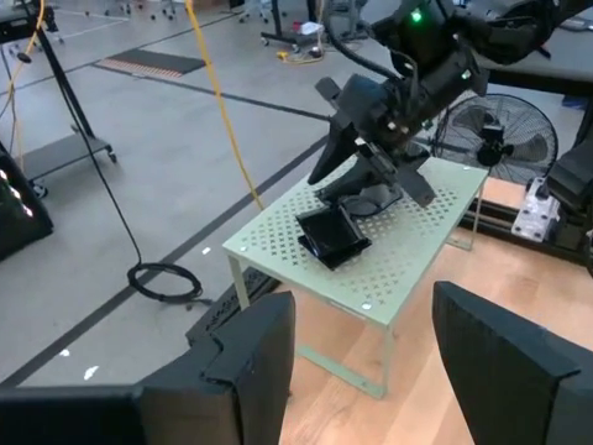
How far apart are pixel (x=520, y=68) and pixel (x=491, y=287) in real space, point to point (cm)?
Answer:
approx. 61.7 centimeters
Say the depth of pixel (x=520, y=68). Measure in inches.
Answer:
approx. 36.2 inches
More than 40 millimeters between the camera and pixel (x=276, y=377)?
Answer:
yes
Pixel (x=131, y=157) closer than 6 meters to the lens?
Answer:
yes
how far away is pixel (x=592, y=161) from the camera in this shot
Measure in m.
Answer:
approx. 0.530 meters
